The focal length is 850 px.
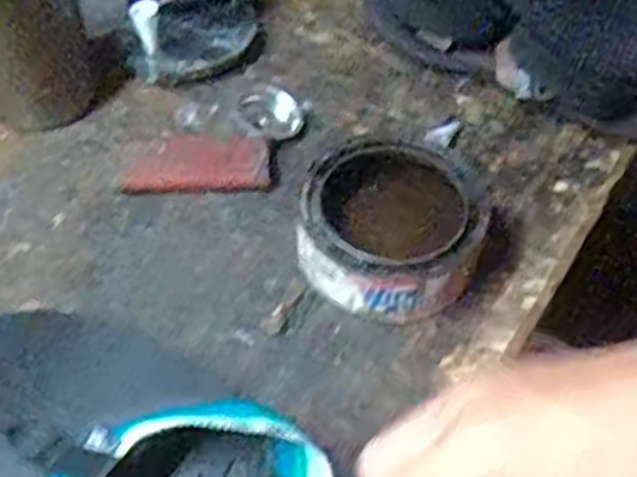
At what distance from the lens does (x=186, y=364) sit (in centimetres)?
46.1

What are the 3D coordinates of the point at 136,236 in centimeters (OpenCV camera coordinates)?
(-10.9, -0.1, 51.4)

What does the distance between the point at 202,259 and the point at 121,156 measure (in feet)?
0.321

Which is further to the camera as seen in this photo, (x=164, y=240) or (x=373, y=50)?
(x=373, y=50)

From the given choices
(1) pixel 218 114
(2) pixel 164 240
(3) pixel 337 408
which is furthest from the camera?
(1) pixel 218 114

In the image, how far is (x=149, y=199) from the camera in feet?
1.745

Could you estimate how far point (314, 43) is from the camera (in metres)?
0.620

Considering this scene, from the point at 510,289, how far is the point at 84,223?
0.258 metres

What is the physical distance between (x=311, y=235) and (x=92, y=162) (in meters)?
0.169

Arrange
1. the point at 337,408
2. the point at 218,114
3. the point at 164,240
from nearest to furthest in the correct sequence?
the point at 337,408
the point at 164,240
the point at 218,114

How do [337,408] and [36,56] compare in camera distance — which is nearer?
[337,408]

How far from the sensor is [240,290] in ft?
1.618

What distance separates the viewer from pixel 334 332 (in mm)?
473

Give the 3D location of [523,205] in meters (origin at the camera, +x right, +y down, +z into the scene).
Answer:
(0.128, -0.021, 0.532)

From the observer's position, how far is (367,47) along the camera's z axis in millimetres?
620

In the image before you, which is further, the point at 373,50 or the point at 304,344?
the point at 373,50

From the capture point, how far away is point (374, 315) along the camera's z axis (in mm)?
474

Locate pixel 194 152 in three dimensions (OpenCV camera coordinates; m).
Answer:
(-0.079, -0.055, 0.548)

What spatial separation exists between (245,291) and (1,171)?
182mm

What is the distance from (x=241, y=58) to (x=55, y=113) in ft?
0.432

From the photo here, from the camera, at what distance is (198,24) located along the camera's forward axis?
1.988ft

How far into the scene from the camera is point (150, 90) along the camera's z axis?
58.3 centimetres

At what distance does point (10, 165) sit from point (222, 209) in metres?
0.141
